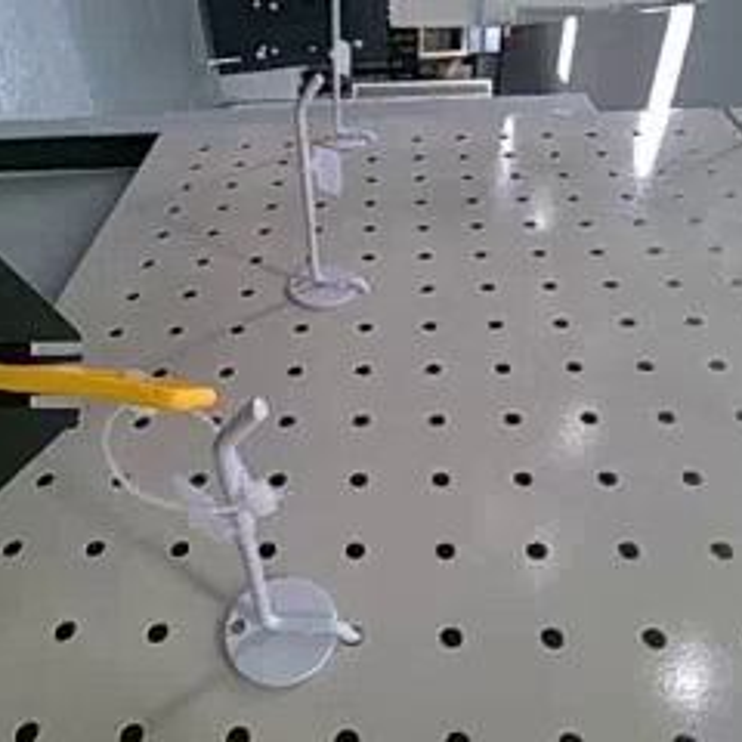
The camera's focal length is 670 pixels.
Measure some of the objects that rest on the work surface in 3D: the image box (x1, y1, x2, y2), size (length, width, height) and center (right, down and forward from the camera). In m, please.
- white metal hook stand: [213, 399, 362, 686], [0.032, 0.029, 0.074], [-0.026, 0.051, 0.169] m

